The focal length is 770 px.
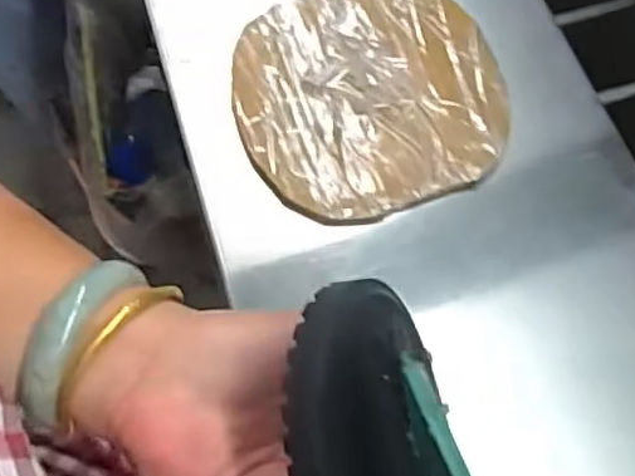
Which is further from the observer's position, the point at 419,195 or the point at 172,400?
the point at 419,195

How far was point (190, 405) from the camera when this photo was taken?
0.319 metres

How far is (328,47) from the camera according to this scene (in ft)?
1.427

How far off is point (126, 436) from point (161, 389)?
23mm

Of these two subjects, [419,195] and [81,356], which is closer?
[81,356]

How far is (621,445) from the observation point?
409mm

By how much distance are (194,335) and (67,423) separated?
0.221ft

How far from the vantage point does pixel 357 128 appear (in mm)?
423

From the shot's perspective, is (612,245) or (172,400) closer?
(172,400)

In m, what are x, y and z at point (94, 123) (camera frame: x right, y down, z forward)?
(-0.233, -0.125, 0.821)

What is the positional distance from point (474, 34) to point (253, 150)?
0.156 m

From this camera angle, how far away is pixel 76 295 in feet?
1.077

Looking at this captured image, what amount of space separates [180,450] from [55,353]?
0.202 feet

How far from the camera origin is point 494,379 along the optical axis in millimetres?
436

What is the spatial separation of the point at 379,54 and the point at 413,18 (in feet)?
0.129

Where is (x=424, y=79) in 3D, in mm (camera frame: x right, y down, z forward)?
(64, -94, 439)

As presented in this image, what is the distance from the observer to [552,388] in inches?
16.81

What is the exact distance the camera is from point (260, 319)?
32.4 centimetres

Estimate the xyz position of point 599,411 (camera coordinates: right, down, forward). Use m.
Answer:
(0.149, 0.088, 0.417)

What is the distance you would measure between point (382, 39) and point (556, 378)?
0.213 meters

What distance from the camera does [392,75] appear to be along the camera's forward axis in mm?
433
